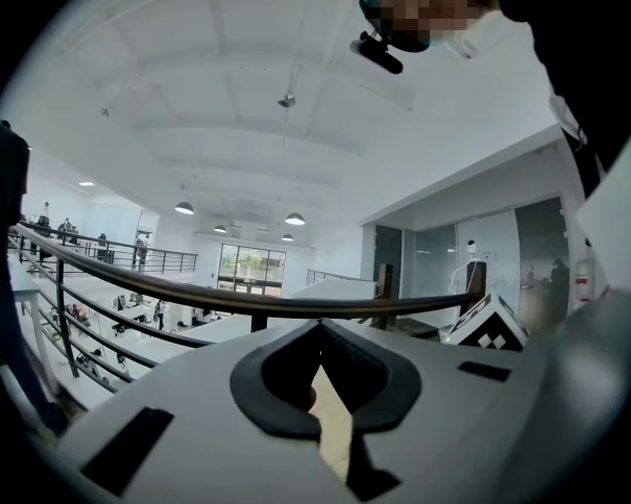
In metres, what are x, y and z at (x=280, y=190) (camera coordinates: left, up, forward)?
(1.115, 1.937, 4.640)

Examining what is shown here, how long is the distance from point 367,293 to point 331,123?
9.956 ft

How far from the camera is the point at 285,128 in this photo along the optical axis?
250.6 cm

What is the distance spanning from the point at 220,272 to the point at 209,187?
327.7cm

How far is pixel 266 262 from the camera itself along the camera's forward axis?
6246mm

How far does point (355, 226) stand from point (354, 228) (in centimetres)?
17.1

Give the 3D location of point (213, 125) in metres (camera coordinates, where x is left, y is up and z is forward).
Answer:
(2.087, 2.538, 2.298)

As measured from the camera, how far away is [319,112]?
2.142 m

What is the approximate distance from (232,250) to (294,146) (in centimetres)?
472.5

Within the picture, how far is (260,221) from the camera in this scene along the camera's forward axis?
246.01 inches

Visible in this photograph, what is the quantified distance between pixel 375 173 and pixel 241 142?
294.4 centimetres

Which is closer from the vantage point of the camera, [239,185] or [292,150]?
[292,150]

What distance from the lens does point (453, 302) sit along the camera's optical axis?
0.830 metres

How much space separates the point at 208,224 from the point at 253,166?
3.755 meters

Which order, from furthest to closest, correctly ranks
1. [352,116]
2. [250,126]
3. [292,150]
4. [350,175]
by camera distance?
[350,175], [292,150], [250,126], [352,116]

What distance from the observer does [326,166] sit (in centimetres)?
361.8

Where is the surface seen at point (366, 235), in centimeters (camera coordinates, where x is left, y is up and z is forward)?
(-118.5, 37.4, 351.8)

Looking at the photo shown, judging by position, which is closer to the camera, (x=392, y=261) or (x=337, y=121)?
(x=337, y=121)

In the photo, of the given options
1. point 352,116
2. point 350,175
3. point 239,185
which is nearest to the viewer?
point 352,116

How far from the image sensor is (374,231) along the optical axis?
359.9 centimetres

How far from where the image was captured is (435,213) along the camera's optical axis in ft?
10.493

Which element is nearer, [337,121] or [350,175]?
[337,121]

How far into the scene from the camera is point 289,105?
4.409 ft
